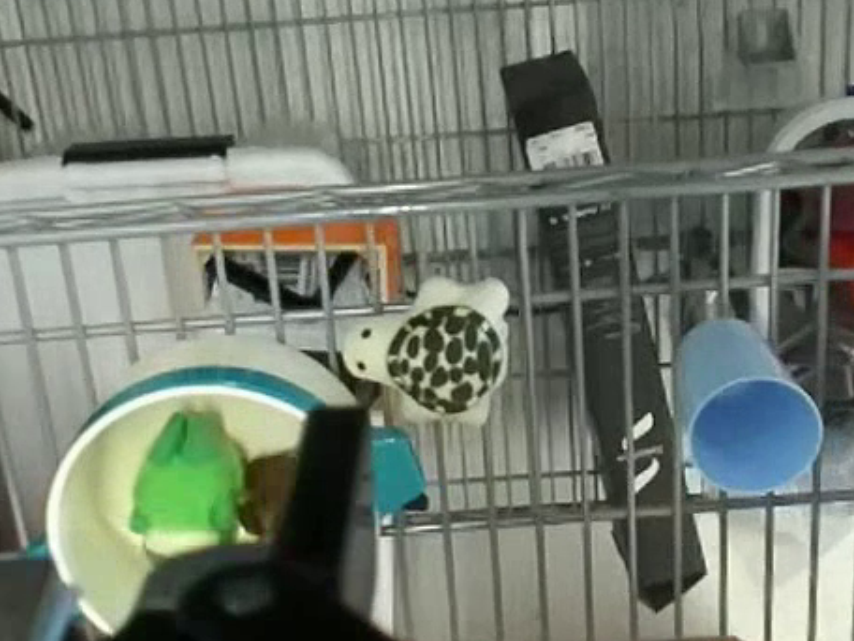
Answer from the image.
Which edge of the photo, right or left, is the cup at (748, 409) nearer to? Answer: right
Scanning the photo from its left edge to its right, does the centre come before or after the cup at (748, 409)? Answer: before
